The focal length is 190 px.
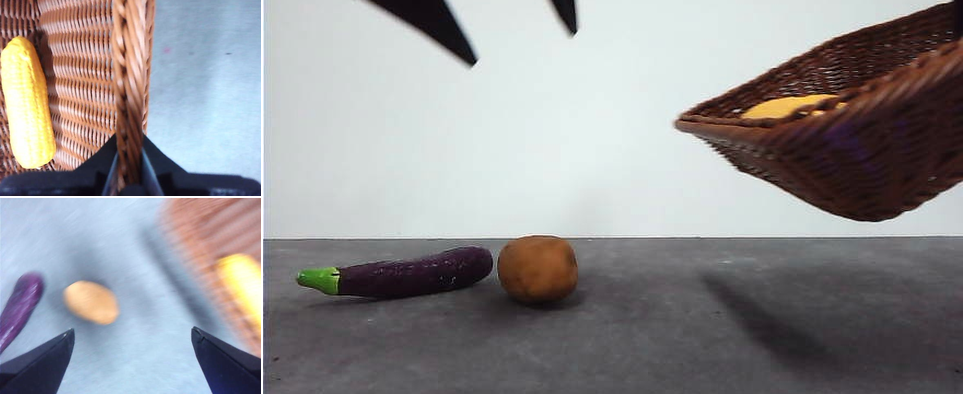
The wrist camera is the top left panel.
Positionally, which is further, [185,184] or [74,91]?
[74,91]

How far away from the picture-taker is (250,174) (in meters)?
0.313

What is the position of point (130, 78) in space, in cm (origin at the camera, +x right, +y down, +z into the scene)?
(0.0, -1.0, 9.3)

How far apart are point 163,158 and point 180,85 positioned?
234 millimetres

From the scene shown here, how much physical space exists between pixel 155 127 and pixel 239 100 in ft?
0.445

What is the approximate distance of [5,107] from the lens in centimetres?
22.2

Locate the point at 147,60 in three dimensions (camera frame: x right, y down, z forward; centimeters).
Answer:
(1.0, -2.2, 11.5)

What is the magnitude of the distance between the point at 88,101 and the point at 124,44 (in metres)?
0.102

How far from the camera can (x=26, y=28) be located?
0.222m

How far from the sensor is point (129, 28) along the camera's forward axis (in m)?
0.090

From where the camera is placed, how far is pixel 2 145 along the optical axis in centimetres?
22.5

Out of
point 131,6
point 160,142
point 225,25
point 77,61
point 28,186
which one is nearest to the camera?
point 28,186

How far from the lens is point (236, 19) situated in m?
0.287

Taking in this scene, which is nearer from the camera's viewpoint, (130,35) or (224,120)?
(130,35)

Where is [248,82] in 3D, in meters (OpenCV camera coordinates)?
(0.178, -0.024, 0.295)

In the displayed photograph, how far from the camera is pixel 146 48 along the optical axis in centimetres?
9.3

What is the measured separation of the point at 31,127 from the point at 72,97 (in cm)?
5.1

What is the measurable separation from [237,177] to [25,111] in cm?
19.3

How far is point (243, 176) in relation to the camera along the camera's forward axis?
315mm

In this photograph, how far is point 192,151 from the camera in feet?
1.060

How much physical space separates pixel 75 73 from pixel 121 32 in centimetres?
10.9

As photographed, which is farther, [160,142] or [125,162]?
[160,142]

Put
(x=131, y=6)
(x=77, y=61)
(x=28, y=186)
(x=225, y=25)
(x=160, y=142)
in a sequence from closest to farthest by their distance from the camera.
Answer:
(x=28, y=186) < (x=131, y=6) < (x=77, y=61) < (x=225, y=25) < (x=160, y=142)
